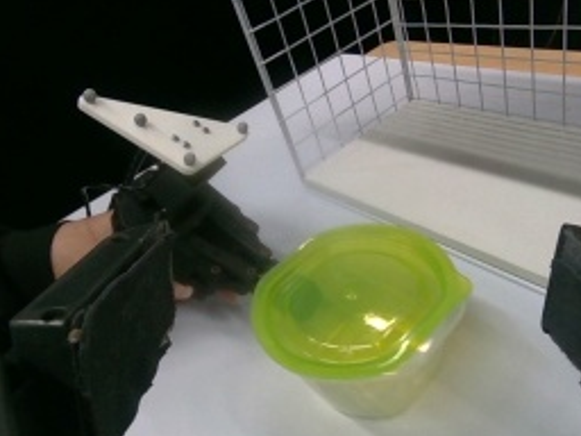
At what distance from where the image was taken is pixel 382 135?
0.470 meters

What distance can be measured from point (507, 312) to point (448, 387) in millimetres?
61

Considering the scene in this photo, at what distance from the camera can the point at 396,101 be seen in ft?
1.758

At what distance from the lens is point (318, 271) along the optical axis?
0.267 metres

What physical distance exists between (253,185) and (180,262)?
215 mm

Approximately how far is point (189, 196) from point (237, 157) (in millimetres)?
260

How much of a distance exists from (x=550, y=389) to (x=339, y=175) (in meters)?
0.248

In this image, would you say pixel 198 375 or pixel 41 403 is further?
pixel 198 375

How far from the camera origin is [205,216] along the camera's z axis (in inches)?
12.24

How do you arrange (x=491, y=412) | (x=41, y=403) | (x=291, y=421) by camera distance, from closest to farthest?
(x=41, y=403) < (x=491, y=412) < (x=291, y=421)

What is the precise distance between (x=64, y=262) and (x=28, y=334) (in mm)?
283

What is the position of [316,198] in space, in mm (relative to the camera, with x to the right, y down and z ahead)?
(24, -17, 444)

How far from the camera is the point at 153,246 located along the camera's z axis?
0.284ft

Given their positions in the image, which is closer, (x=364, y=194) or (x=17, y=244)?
(x=17, y=244)

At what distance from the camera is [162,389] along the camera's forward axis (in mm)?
322

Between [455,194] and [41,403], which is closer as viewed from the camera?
[41,403]

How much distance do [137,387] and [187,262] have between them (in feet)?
0.714

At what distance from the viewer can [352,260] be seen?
266 mm

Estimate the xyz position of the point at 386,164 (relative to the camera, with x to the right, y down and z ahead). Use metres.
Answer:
(0.084, -0.046, 0.427)

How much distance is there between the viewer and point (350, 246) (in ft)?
0.886

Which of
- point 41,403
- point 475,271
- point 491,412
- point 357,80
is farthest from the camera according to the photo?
point 357,80

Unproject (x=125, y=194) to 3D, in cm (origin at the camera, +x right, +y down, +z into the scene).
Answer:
(-9.7, -1.4, 29.7)

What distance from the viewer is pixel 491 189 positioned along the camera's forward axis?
354 millimetres
